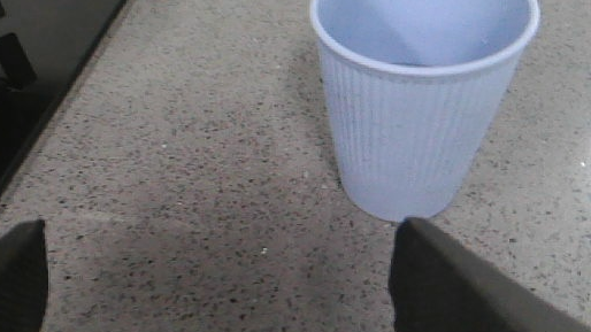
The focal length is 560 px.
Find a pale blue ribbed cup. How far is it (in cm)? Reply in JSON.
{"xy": [423, 30], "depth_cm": 26.2}
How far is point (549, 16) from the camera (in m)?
0.370
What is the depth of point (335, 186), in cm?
29.3
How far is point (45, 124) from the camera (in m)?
0.355
